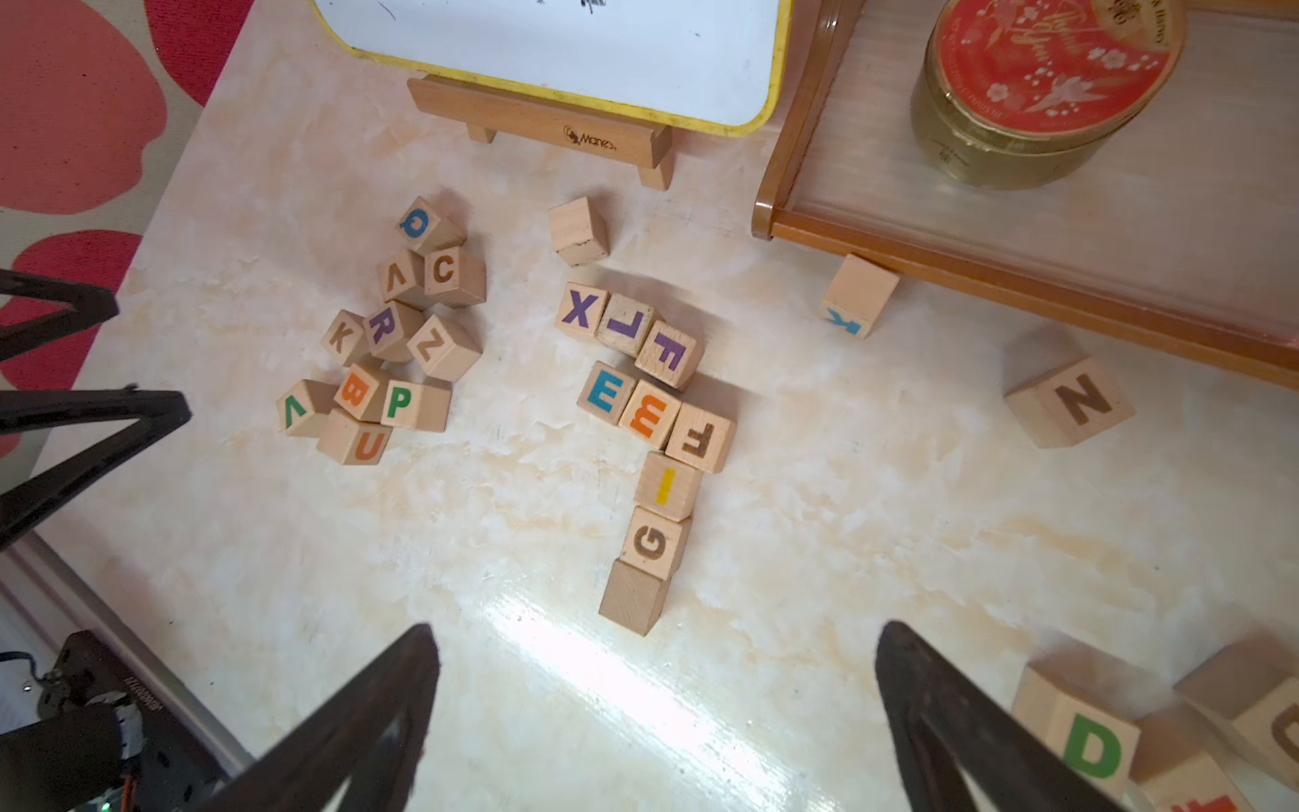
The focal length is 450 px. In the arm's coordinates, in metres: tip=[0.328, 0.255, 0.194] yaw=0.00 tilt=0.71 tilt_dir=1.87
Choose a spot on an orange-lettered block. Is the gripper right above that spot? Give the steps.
Orange-lettered block: pixel (651, 410)
Going straight down, the gripper lands at: (727, 555)
Gap right in the picture ≈ -0.038 m
Gap up in the picture ≈ 0.077 m
Picture right, in the arm's axes = (cos(yaw), sin(yaw)) = (cos(0.00), sin(0.00)) = (1.000, 0.000)
Picture up, in the arm's axes = (-sin(yaw), cos(yaw)) = (0.000, 1.000)
Move = gap right × picture right + gap up × picture up = -0.038 × (1.000, 0.000) + 0.077 × (0.000, 1.000) = (-0.038, 0.077) m
Goal = tip + move = (0.328, 0.255) + (-0.038, 0.077) = (0.290, 0.332) m
Distance to move = √((-0.038)² + 0.077²) = 0.086 m
Lined up (within 0.02 m)? 0.086 ≥ 0.02, so no
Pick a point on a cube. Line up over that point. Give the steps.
Cube: pixel (579, 235)
Going straight down, the gripper lands at: (727, 555)
Gap right in the picture ≈ -0.088 m
Gap up in the picture ≈ 0.187 m
Picture right, in the arm's axes = (cos(yaw), sin(yaw)) = (cos(0.00), sin(0.00)) = (1.000, 0.000)
Picture up, in the arm's axes = (-sin(yaw), cos(yaw)) = (0.000, 1.000)
Move = gap right × picture right + gap up × picture up = -0.088 × (1.000, 0.000) + 0.187 × (0.000, 1.000) = (-0.088, 0.187) m
Goal = tip + move = (0.328, 0.255) + (-0.088, 0.187) = (0.240, 0.442) m
Distance to move = √((-0.088)² + 0.187²) = 0.207 m
Lined up before moving (within 0.02 m)? 0.207 ≥ 0.02, so no
